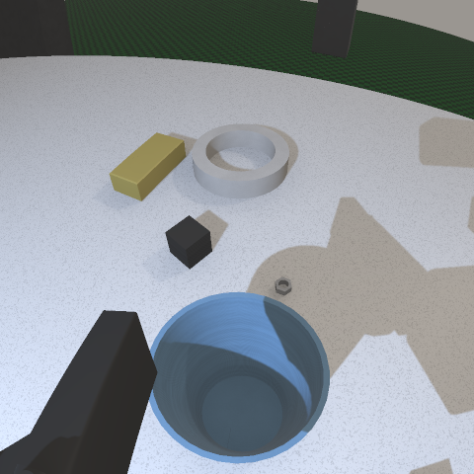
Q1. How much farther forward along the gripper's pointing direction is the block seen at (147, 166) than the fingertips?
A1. 11.3 inches.

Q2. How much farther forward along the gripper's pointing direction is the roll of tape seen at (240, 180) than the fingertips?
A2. 10.8 inches.

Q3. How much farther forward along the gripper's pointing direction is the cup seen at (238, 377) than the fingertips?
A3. 4.2 inches.

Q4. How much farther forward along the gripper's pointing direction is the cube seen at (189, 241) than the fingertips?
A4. 7.7 inches.

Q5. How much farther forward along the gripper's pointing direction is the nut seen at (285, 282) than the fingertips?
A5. 7.4 inches.

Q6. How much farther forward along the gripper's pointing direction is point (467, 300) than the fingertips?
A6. 7.1 inches.

